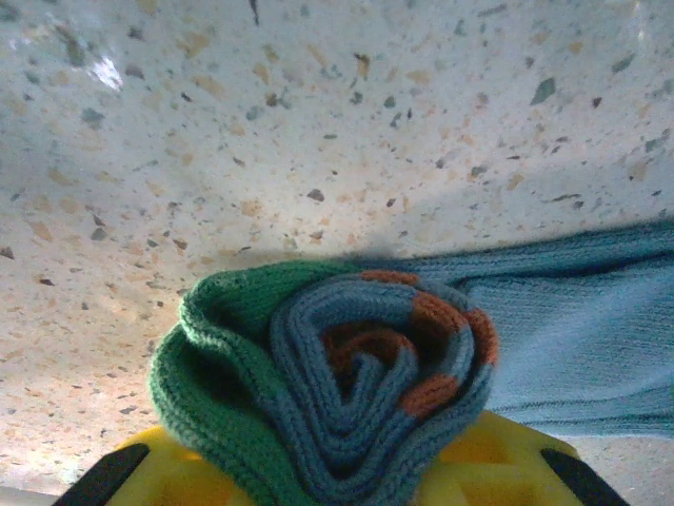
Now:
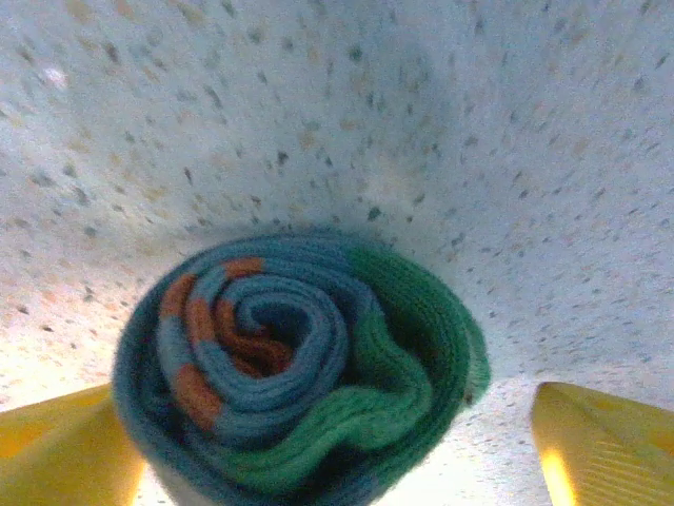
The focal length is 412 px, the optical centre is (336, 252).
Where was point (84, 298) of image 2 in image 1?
[93, 235]
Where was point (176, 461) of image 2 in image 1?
moved
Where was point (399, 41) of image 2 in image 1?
out of view
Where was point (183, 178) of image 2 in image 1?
[245, 10]
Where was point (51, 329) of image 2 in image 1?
[50, 282]
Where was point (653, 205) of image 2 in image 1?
out of view
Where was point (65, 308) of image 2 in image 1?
[67, 250]
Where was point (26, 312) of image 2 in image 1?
[12, 256]
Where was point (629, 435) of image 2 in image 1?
on the gripper
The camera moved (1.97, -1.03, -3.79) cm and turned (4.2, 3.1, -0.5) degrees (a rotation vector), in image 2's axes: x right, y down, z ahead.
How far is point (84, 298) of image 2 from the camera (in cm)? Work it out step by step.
In image 1: (93, 235)
Lens distortion: small
Corrected for the turn = (93, 235) rotated by (-4.2, -3.1, 0.5) degrees = (62, 263)
Disparity in y = 263 − 298 = -35 px
Pixels from centre = 263 − 252 = 11 px
Depth = (focal length × move down − pixels from centre × move ahead) ÷ disparity = (412 × (-1.03) − 11 × (-3.79)) ÷ (-35) = (-424.36 − (-41.69)) ÷ (-35) = -382.67 ÷ (-35) = 10.9 cm
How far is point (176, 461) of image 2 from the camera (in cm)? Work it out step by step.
In image 1: it moved, so can't triangulate
Estimated depth ≈ 7.7 cm
